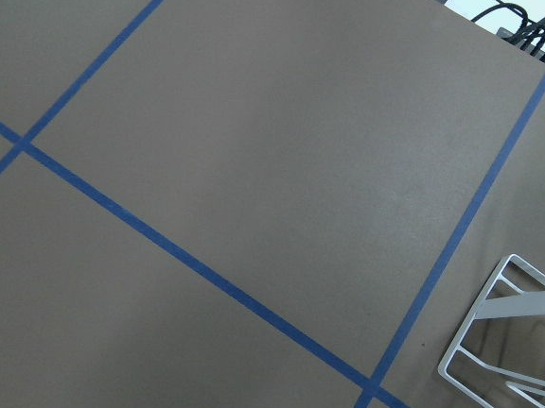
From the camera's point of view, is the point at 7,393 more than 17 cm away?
yes
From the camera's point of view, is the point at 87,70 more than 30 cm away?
yes
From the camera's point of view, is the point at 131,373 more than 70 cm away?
no
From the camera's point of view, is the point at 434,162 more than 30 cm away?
yes
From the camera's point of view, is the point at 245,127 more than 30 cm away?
yes
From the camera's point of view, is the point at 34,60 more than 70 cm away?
no
